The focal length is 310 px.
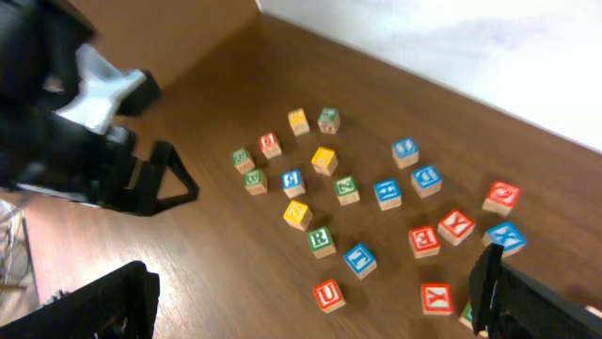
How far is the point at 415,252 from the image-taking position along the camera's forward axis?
1.301 ft

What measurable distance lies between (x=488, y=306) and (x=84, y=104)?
0.282 m

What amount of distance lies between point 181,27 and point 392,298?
0.803m

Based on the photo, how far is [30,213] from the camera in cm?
71.7

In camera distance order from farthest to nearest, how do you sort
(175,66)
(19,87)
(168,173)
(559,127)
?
(175,66) → (168,173) → (559,127) → (19,87)

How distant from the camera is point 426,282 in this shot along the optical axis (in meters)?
0.388

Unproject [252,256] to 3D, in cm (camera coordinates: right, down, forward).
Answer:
(-7.2, 13.9, 48.3)

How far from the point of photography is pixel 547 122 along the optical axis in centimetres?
44.4

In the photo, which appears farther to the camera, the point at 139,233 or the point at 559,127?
the point at 139,233

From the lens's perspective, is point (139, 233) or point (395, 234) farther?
point (139, 233)

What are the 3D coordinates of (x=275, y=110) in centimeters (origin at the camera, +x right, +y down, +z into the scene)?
(-4.9, -12.3, 65.0)

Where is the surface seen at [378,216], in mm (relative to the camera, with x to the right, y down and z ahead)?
(120, 71, 456)

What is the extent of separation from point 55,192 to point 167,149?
0.087 meters

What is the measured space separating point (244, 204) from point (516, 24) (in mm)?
473

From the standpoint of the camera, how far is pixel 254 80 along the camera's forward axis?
2.388 feet

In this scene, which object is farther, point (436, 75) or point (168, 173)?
point (168, 173)

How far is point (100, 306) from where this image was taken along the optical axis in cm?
6.9

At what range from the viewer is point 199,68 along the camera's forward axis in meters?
0.835

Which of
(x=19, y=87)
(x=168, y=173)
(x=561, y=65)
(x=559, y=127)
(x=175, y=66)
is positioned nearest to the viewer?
(x=19, y=87)

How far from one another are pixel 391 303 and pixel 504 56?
1.220 feet

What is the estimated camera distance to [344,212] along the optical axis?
47.6cm

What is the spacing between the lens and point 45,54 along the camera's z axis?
191 mm

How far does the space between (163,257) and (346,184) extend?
34.5cm
